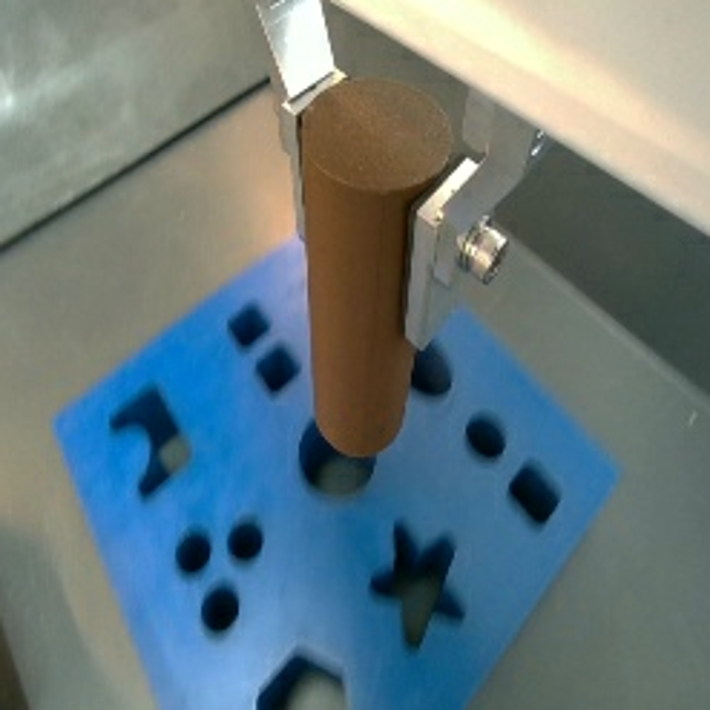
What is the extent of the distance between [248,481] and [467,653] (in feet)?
0.413

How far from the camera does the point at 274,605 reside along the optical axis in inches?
8.41

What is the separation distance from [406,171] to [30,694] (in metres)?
0.289

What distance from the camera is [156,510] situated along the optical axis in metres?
0.234

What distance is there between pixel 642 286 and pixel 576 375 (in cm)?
6.6

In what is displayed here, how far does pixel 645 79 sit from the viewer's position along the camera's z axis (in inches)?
2.57

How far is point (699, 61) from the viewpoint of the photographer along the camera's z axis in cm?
6.2

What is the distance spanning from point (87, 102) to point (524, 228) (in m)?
0.408

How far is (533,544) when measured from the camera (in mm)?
226

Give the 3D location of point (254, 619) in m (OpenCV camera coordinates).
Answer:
(-0.048, 0.094, 0.211)

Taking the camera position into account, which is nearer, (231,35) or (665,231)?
(665,231)

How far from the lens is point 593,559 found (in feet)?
0.894

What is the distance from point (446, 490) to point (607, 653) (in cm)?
11.7

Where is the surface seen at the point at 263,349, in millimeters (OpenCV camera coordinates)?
(-58, -3, 280)

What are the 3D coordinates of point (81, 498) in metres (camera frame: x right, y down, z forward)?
(-0.147, 0.058, 0.237)

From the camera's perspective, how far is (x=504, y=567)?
22.1cm

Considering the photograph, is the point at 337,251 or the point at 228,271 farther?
the point at 228,271

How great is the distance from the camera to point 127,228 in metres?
0.403

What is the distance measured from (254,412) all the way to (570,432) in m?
0.180

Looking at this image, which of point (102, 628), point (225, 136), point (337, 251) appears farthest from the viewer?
point (225, 136)

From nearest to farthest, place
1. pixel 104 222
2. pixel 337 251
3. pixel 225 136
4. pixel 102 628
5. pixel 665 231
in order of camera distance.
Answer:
pixel 337 251, pixel 102 628, pixel 665 231, pixel 104 222, pixel 225 136

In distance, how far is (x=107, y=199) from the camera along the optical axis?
1.382 ft

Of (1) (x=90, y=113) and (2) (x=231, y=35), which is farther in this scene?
(2) (x=231, y=35)
